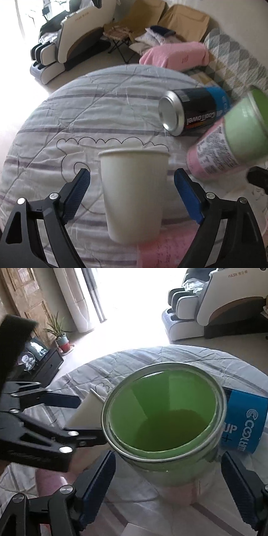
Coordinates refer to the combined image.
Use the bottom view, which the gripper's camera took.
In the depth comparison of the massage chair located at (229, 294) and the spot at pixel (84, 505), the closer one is the spot at pixel (84, 505).
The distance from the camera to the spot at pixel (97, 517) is 17.7 centimetres.
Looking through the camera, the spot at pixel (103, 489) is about 9.4 centimetres away.
